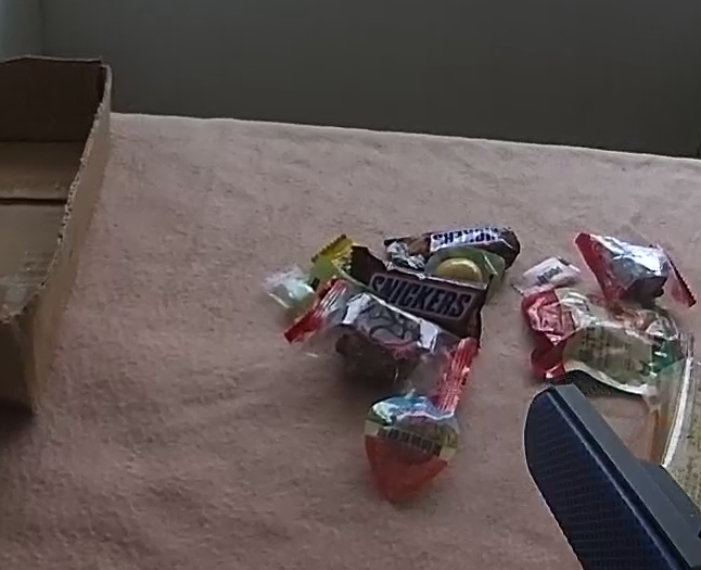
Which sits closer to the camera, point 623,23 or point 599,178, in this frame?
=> Point 599,178 is closest.
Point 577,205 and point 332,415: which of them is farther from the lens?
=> Point 577,205 lies farther out.
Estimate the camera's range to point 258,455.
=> Point 258,455 sits about 283 millimeters away.
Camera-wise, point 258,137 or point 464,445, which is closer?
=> That would be point 464,445.
